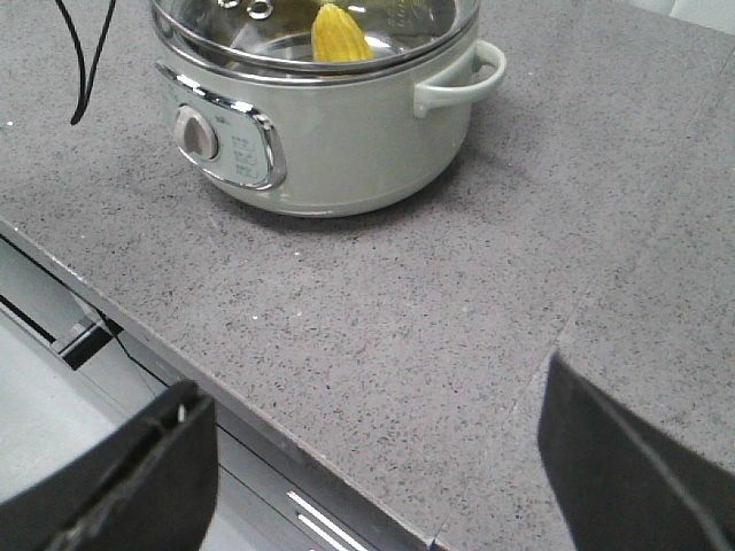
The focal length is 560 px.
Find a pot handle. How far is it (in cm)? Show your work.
Pixel: (432, 94)
Edge pixels: (416, 116), (503, 53)
Apparent size = √((503 - 416)² + (116 - 53)²) = 107 px
Actual size ≈ 7.2 cm
Depth = focal length · actual size / apparent size = 560 · 7.2 / 107 = 37.7 cm
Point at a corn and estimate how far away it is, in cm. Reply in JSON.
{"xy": [338, 37], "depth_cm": 45.2}
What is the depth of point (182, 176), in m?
0.489
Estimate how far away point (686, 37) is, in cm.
62.3
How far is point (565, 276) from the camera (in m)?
0.415
